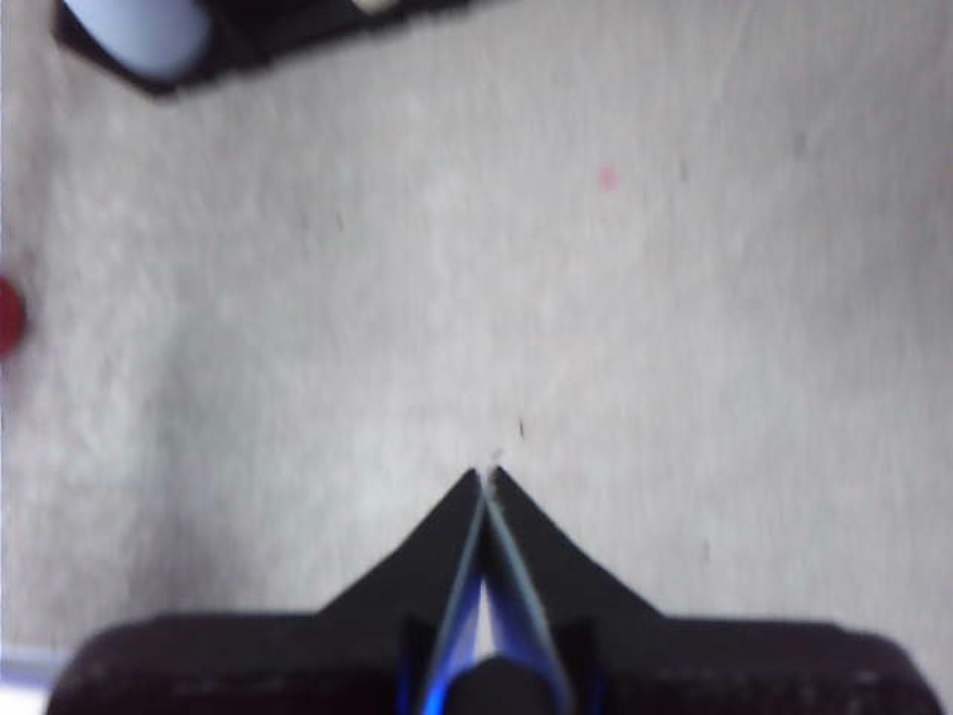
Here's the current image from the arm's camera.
### Robot, how far forward along the gripper's pointing direction is the rack at (x=285, y=36) from your fingertips? No need to be exact. Answer in a sentence.
The fingertips would come level with the rack at (x=285, y=36) after a forward move of 34 cm.

### Give the up/down error between the gripper's forward axis and the rack at (x=285, y=36), measured in the wrist camera view. No need to be exact. Answer in a sentence.
The vertical component of the rack at (x=285, y=36)'s offset from the gripper axis, in the wrist image, is 10 cm up.

### Is the rack at (x=285, y=36) leftward or rightward of the gripper? Answer in a sentence.
The lateral correction needed for the rack at (x=285, y=36) is to the left.

